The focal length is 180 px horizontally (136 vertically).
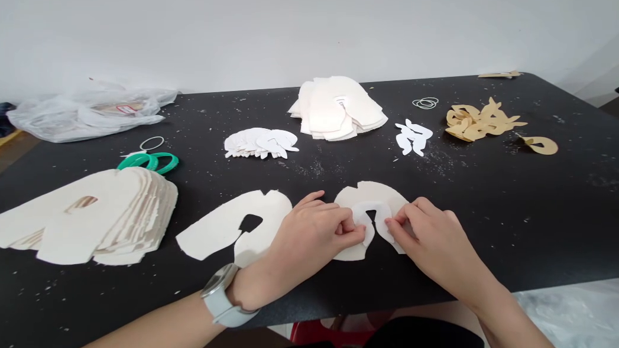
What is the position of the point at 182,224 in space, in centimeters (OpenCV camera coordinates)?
(-17.4, 9.2, 29.8)

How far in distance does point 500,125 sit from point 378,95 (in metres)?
0.283

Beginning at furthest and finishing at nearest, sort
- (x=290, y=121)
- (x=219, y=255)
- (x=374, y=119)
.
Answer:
1. (x=290, y=121)
2. (x=374, y=119)
3. (x=219, y=255)

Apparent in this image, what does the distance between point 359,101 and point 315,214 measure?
289mm

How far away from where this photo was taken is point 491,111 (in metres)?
0.340

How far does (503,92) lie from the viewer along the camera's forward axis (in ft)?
1.271

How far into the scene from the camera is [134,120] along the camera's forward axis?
45.0cm

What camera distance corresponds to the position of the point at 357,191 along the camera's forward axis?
0.281m

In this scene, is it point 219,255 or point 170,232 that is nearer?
point 219,255

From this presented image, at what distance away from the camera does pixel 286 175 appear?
0.323 m

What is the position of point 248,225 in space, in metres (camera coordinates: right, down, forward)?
(-0.082, 0.093, 0.279)

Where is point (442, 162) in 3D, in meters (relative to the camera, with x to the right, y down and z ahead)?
(0.236, -0.027, 0.294)

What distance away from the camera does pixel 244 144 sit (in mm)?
353

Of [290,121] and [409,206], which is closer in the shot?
[409,206]

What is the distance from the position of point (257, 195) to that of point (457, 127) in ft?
1.380

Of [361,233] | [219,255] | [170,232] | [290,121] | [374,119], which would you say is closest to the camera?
[361,233]

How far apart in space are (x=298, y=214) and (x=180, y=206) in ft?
0.684

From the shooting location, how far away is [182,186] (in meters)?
0.343

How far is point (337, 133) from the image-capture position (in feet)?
1.138

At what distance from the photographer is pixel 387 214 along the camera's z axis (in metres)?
0.250

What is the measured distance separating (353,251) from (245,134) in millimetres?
324

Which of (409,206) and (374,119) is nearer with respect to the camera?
(409,206)

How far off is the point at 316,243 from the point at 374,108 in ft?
1.104
